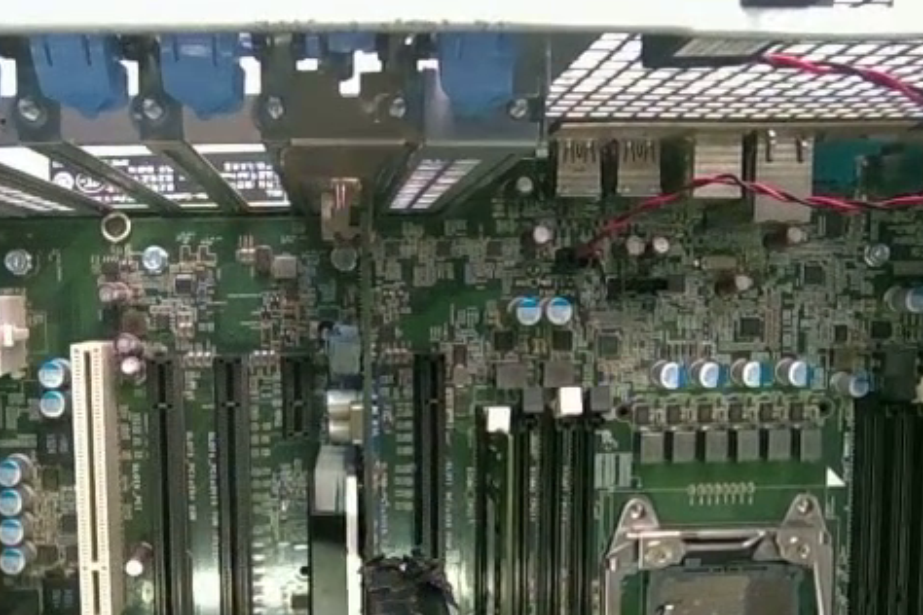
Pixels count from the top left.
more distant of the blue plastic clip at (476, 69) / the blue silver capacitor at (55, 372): the blue silver capacitor
